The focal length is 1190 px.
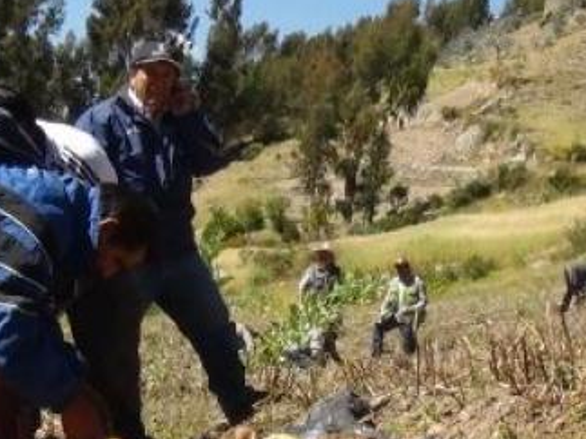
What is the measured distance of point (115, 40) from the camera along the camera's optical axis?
44.9m

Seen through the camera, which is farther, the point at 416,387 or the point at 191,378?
the point at 191,378

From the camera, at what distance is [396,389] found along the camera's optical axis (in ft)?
19.8

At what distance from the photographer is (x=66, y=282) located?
3989mm

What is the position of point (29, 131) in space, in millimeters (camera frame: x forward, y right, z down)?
(4510, -974, -322)

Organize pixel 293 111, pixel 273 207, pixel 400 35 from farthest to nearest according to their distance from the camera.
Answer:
pixel 400 35 → pixel 293 111 → pixel 273 207

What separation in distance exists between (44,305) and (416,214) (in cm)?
3731

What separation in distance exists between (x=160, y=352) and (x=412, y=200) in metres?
29.9

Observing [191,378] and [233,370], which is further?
[191,378]

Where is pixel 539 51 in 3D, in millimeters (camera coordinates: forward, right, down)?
(65704, 13594, -9212)

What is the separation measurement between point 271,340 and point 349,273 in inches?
679

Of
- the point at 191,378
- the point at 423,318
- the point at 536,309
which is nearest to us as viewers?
the point at 191,378

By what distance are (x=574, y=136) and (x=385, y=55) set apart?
11.1m

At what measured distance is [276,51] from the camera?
2507 inches

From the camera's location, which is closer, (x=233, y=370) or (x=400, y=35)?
(x=233, y=370)

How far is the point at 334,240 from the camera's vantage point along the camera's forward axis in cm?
3529

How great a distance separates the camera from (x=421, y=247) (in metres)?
30.7

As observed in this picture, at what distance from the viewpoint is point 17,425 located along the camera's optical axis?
16.0 feet

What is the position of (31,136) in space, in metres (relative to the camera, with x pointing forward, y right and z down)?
(4.50, -0.96, -0.30)

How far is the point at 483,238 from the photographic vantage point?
102ft

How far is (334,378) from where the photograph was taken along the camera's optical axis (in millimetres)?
7816

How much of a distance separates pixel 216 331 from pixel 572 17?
2712 inches

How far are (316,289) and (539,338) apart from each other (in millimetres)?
8416
